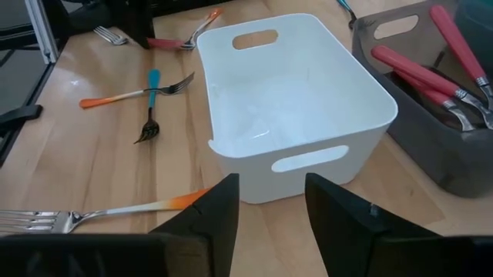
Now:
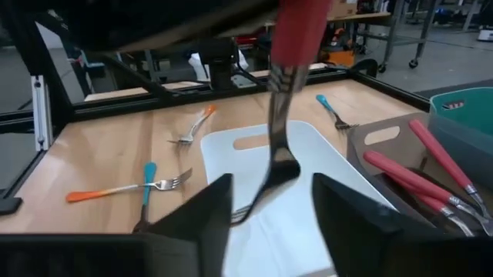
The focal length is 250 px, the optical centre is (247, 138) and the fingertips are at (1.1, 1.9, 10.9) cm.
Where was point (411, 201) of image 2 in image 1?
[416, 96]
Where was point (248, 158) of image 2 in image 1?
[249, 57]
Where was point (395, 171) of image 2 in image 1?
[405, 67]
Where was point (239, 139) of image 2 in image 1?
[239, 37]
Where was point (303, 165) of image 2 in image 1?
[307, 64]
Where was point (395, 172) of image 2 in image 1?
[404, 68]
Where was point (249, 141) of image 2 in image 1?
[250, 39]
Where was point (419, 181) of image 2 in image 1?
[428, 76]
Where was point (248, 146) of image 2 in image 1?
[249, 45]
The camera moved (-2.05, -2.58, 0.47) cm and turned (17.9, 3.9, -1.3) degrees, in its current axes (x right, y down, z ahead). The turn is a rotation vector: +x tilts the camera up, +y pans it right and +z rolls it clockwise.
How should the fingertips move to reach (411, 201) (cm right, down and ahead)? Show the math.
Match in image 1: (416, 96)
Lens distortion: small
Corrected for the turn = (416, 96) rotated by (-17.9, -3.9, 1.3) degrees = (392, 178)
Disparity in y = 178 - 201 = -23 px
Pixels from centre = 178 - 138 = 40 px
Depth = (focal length * move down - pixels from centre * move ahead) / disparity = (250 * (-2.58) - 40 * 0.47) / (-23) = (-645 - 18.8) / (-23) = -663.8 / (-23) = 28.9 cm
Right of the camera = (x - centre x) * depth / focal length = (411 - 247) * 28.9 / 250 = 19.0 cm
Down from the camera = (y - centre y) * depth / focal length = (201 - 138) * 28.9 / 250 = 7.3 cm
Offset = (right, down, depth) - fingertips = (19.0, 7.3, 28.9) - (1.1, 1.9, 10.9) = (17.9, 5.4, 18.0) cm
Is that point where the fingertips would close? no
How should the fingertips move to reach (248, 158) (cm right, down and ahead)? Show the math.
Match in image 1: (249, 57)
Lens distortion: small
Corrected for the turn = (249, 57) rotated by (-17.9, -3.9, 1.3) degrees = (233, 138)
Disparity in y = 138 - 158 = -20 px
Pixels from centre = 138 - 138 = 0 px
Depth = (focal length * move down - pixels from centre * move ahead) / disparity = (250 * (-2.58) - 0 * 0.47) / (-20) = (-645 - 0) / (-20) = -645 / (-20) = 32.2 cm
Right of the camera = (x - centre x) * depth / focal length = (248 - 247) * 32.2 / 250 = 0.1 cm
Down from the camera = (y - centre y) * depth / focal length = (158 - 138) * 32.2 / 250 = 2.6 cm
Offset = (right, down, depth) - fingertips = (0.1, 2.6, 32.2) - (1.1, 1.9, 10.9) = (-1.0, 0.7, 21.3) cm
Is that point where the fingertips would close? no
